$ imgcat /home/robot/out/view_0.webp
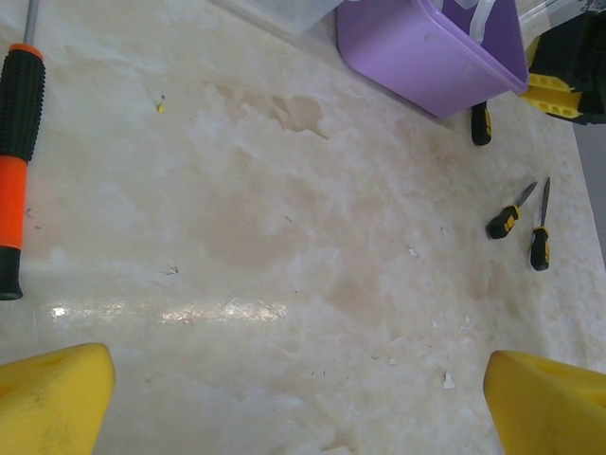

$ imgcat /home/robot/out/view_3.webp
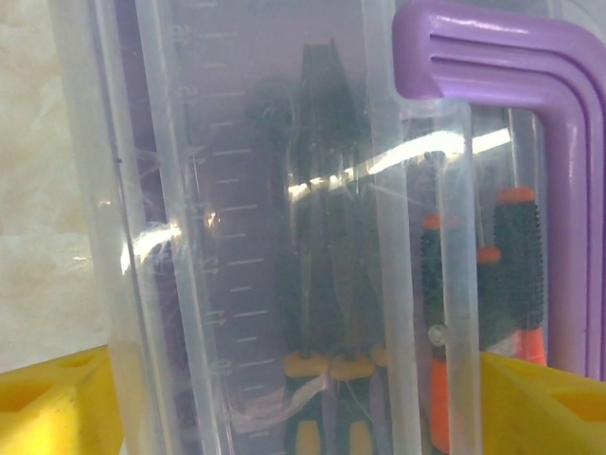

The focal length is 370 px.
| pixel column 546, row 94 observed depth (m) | 0.081 |
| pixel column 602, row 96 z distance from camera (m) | 0.081 |
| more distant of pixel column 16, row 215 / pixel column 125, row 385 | pixel column 16, row 215 |
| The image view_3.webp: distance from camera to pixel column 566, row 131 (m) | 0.082 |
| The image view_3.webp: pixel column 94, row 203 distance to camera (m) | 0.181 |
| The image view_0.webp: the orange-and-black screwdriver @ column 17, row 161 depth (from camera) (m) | 0.129 |
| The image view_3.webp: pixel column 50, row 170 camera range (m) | 0.178 |
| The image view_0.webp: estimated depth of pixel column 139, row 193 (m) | 0.163 |
